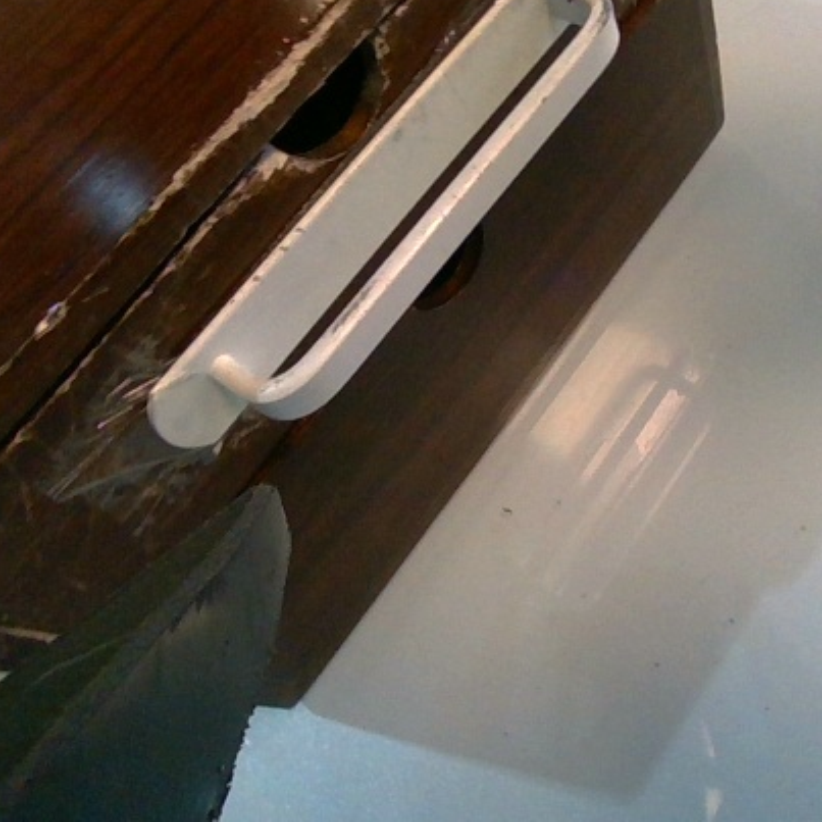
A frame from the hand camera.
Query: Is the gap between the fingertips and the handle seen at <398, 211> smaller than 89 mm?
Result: no
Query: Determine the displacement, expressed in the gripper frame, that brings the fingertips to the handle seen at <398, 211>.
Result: left 48 mm, down 20 mm, forward 158 mm
